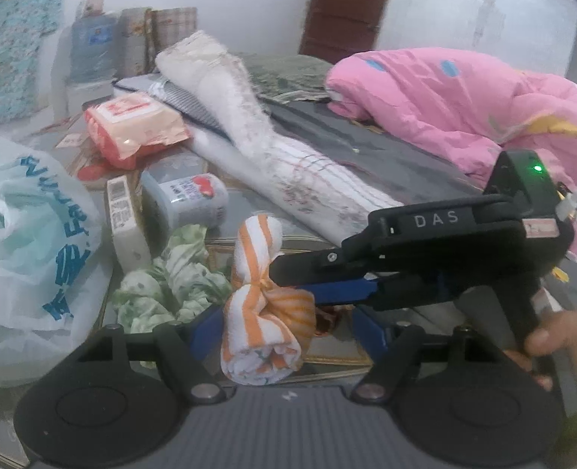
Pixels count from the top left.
> how far is it the long rolled white blanket located at (271, 153) to the green-and-white crumpled cloth located at (170, 284)
A. 19.4 centimetres
B. 39.1 centimetres
A.
> what is distance between the small box located at (125, 221) and the surface at (226, 198)
A. 8.9 centimetres
B. 13.2 centimetres
C. 19.8 centimetres
D. 5.9 centimetres
A.
> 10 centimetres: is the grey tub located at (185, 198) farther than that from the camera?
A. Yes
B. No
A.
> does the surface at (238, 368) sit further than 20 centimetres away from the lens
A. No
B. Yes
A.
> Find the distance between the long rolled white blanket located at (271, 153) and the camera.
A. 17.1 centimetres
B. 30.7 centimetres
B.
> What's the depth to the surface at (156, 313)?
A. 7.0 centimetres
B. 15.0 centimetres
B.
> Determine the distance from the orange packet located at (132, 127) to the grey tub located at (185, 198).
A. 13.2 centimetres
B. 18.8 centimetres
B.
